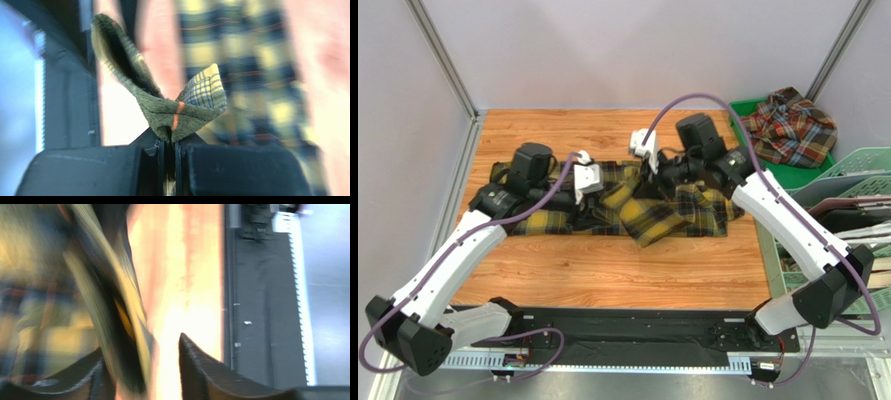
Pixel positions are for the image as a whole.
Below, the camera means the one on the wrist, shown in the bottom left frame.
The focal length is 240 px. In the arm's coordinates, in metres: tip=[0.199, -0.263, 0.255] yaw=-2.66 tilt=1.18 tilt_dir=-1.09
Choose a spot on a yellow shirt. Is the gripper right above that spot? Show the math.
Yellow shirt: at (39, 302)
Going straight down, the gripper lands at: (150, 366)
Error right in the image ≈ -0.177 m
Error up in the image ≈ 0.095 m
Image right, in the arm's axes = (cos(yaw), sin(yaw)) = (cos(-2.66), sin(-2.66)) = (-0.886, -0.463)
Image up, in the arm's axes = (-sin(yaw), cos(yaw)) = (0.463, -0.886)
Move = error right × image right + error up × image up = -0.177 × (-0.886, -0.463) + 0.095 × (0.463, -0.886) = (0.201, -0.002) m
New position = tip + move = (0.199, -0.263) + (0.201, -0.002) = (0.400, -0.265) m
Length of the move = √(0.201² + (-0.002)²) = 0.201 m
Lined up (within 0.02 m)? 0.201 ≥ 0.02, so no
